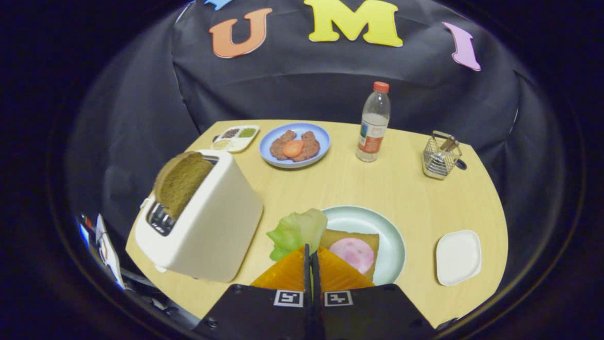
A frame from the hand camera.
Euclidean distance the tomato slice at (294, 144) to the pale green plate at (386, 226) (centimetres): 33
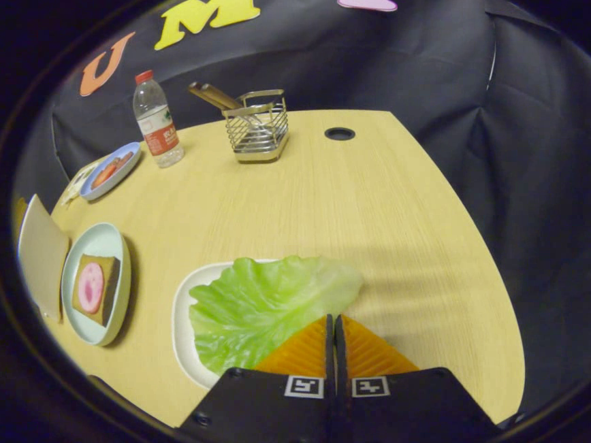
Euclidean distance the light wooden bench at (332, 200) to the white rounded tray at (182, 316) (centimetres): 21
